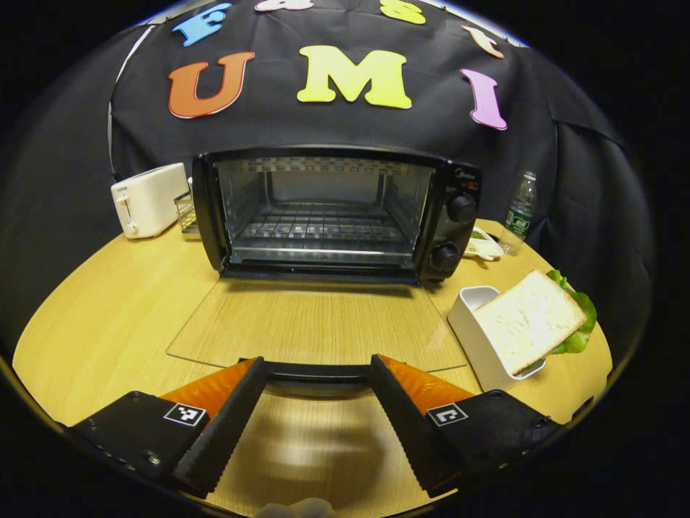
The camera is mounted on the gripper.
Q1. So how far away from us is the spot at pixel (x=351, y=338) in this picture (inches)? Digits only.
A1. 8.7

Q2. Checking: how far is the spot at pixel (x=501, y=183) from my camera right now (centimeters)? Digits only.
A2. 62.0

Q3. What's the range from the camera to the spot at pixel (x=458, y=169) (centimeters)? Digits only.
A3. 20.5

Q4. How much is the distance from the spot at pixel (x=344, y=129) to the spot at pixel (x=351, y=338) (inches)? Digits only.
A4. 22.7

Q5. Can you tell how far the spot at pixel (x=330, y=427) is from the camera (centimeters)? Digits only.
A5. 13.3

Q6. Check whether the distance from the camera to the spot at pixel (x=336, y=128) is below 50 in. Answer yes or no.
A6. yes

